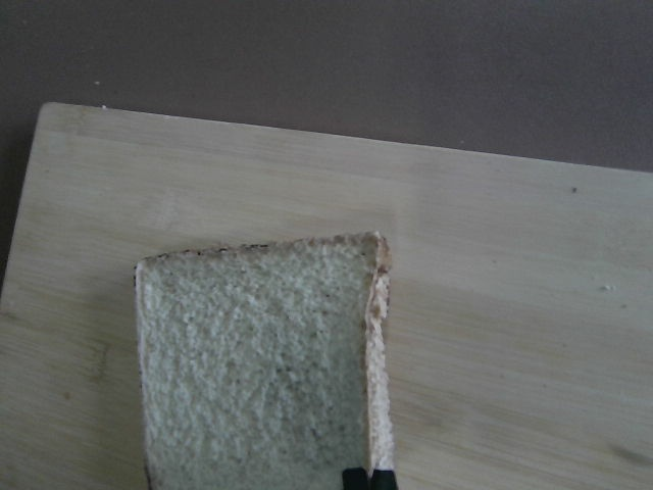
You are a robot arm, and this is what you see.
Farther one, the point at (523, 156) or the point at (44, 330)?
point at (44, 330)

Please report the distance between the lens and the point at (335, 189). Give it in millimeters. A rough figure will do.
203

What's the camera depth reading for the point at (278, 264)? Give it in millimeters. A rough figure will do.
163

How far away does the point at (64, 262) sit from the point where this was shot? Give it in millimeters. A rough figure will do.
234

